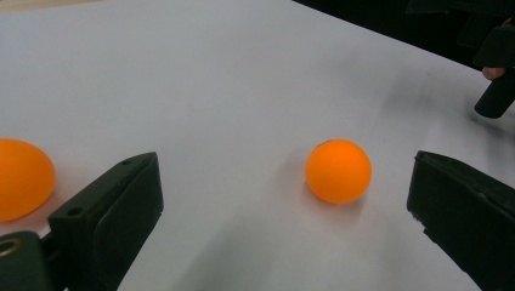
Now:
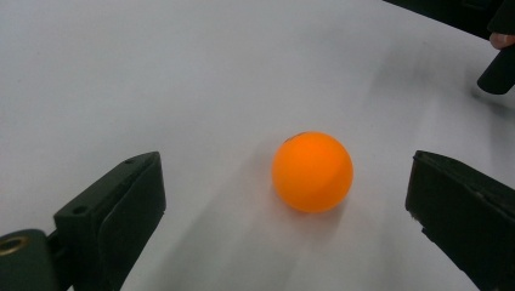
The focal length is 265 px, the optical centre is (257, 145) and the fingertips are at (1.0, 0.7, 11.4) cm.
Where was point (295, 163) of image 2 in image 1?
[327, 162]
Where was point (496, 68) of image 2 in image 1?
[489, 96]
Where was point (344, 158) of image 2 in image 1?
[364, 160]
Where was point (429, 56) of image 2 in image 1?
[432, 85]
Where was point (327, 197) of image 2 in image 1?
[351, 189]
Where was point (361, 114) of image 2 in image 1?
[374, 131]
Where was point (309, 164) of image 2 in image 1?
[337, 162]
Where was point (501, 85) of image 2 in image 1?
[494, 110]
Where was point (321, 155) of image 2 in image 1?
[346, 156]
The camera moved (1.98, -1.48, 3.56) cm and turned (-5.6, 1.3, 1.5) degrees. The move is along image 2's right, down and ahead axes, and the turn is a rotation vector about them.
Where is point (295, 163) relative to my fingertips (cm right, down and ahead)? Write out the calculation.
Same point in image 1: (327, 162)
Lens distortion: small
With the camera's turn undone = (327, 162) rotated by (5.6, -1.3, -1.5) degrees = (321, 134)
Parallax in y = 134 - 163 = -29 px
Pixels from centre = 134 - 145 = -11 px
Depth = (focal length * move down - pixels from centre * move ahead) / parallax = (265 * (-1.48) - (-11) * 3.56) / (-29) = (-392.2 - (-39.16)) / (-29) = -353.04 / (-29) = 12.2 cm
Right of the camera = (x - centre x) * depth / focal length = (295 - 257) * 12.2 / 265 = 1.7 cm
Down from the camera = (y - centre y) * depth / focal length = (163 - 145) * 12.2 / 265 = 0.8 cm
Offset = (right, down, depth) - fingertips = (1.7, 0.8, 12.2) - (1.0, 0.7, 11.4) = (0.7, 0.1, 0.8) cm
Between the fingers? maybe
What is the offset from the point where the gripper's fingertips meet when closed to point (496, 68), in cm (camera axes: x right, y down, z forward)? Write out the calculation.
Same point in image 1: (489, 96)
Lens distortion: small, but the point shifts too little to triangulate reliably
Estimated depth: about 22.2 cm
Right of the camera: about 20.2 cm
Down from the camera: about -6.6 cm
Offset = (right, down, depth) - fingertips = (20.2, -6.6, 22.2) - (1.0, 0.7, 11.4) = (19.2, -7.3, 10.8) cm
Between the fingers? no
